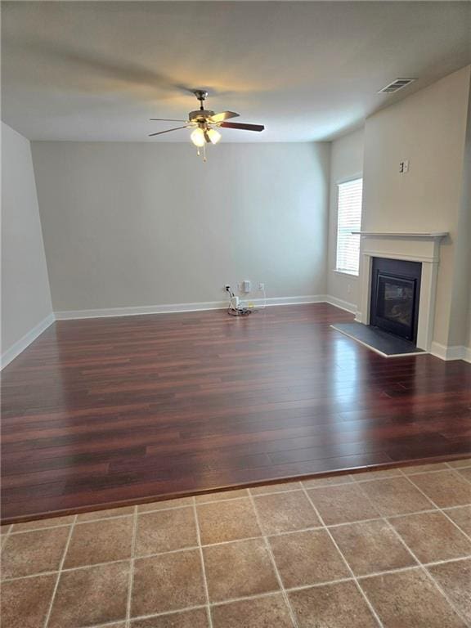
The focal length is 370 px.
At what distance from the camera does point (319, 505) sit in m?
1.88

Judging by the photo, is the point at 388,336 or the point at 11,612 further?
the point at 388,336

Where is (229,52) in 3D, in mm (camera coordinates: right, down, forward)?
(-47, -1989, 2850)

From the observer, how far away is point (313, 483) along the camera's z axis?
6.68ft

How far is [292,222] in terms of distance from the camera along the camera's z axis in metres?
6.46

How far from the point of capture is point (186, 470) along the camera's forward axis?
7.08 ft

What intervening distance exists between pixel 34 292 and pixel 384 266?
474 cm

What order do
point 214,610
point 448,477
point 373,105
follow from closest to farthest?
point 214,610, point 448,477, point 373,105

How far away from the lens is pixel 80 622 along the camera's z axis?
1356 millimetres

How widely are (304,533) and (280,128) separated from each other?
4.99 metres

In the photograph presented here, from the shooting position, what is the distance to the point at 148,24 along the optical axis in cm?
242

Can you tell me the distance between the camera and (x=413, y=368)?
360 cm

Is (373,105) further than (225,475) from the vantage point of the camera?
Yes

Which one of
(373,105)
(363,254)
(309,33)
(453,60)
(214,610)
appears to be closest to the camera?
(214,610)

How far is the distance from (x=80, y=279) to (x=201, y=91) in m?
3.59

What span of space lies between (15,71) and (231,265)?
12.9 feet

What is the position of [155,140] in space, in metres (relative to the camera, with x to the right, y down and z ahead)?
(-1.21, -2.63, 5.67)

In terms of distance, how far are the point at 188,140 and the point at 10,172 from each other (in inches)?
98.7

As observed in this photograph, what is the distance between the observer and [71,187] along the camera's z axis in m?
5.72

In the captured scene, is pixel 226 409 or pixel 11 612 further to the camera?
pixel 226 409

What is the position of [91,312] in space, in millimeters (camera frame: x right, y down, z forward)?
(-2349, -20, 6125)

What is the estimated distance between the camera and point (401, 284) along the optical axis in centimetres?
442

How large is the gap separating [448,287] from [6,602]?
13.2 ft
